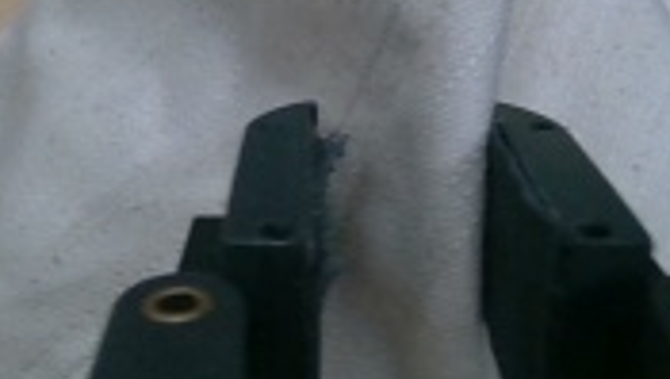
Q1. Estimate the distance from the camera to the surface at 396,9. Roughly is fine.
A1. 10 centimetres

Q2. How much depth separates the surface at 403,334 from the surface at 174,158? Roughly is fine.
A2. 5 centimetres

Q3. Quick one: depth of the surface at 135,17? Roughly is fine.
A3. 16 centimetres

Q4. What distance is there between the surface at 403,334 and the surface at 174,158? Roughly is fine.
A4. 7 centimetres

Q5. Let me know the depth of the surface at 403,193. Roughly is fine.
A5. 10 centimetres

